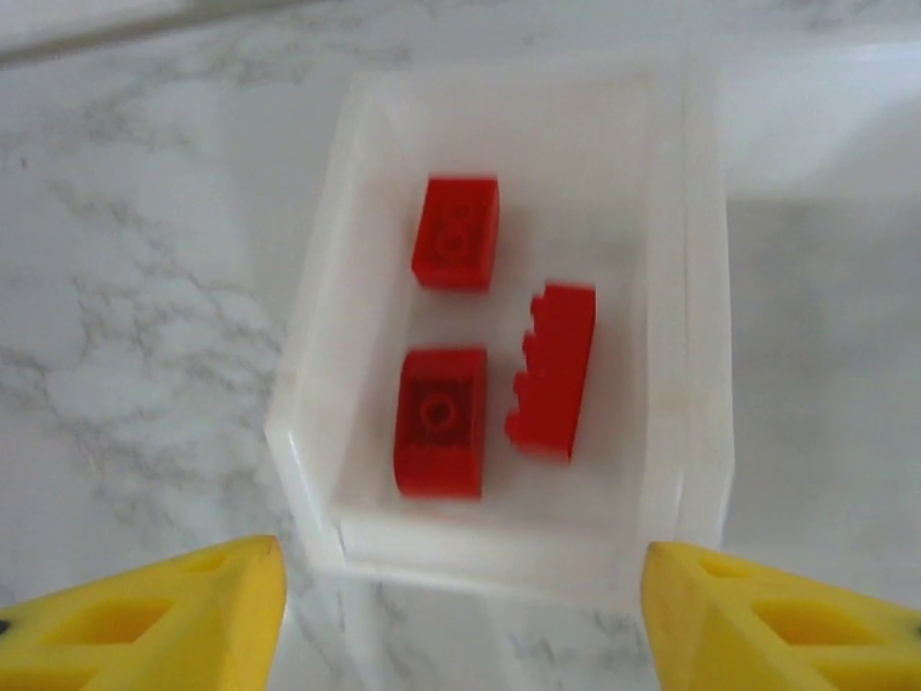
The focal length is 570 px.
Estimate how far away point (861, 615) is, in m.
0.066
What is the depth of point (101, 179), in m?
0.342
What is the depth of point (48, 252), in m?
0.329
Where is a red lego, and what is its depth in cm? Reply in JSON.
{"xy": [458, 223], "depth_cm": 24.4}
